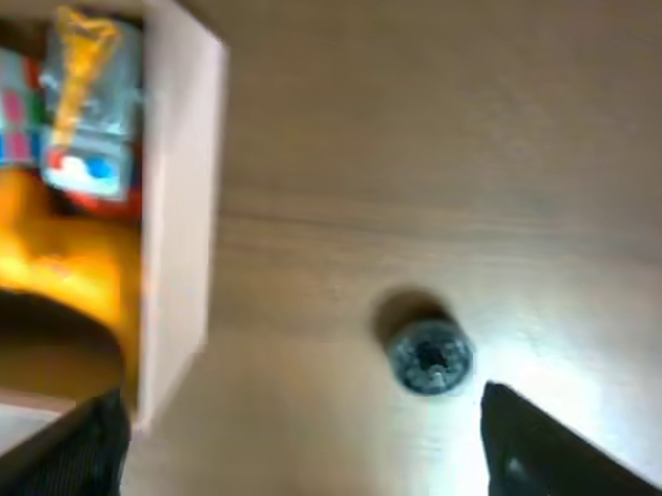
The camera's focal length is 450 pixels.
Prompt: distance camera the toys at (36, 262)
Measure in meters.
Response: ~0.220 m

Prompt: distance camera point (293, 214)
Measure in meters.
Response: ~0.280 m

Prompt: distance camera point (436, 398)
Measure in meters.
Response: ~0.312 m

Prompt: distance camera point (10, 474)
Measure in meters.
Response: ~0.058 m

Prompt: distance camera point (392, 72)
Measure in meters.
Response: ~0.260 m

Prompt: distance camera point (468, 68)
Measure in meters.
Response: ~0.260 m

